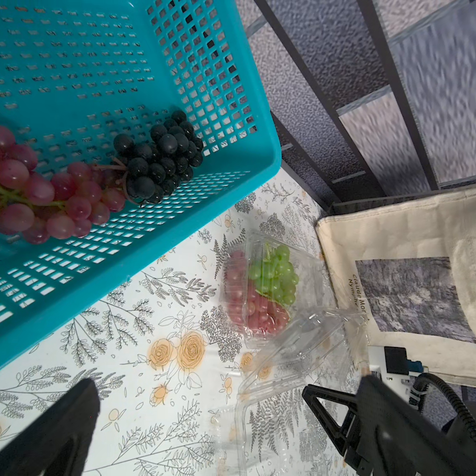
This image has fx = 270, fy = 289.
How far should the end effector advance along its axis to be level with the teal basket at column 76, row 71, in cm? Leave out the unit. 23.3
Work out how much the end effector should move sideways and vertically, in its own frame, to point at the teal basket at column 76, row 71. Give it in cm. 14.2 to the left; 10.4 up
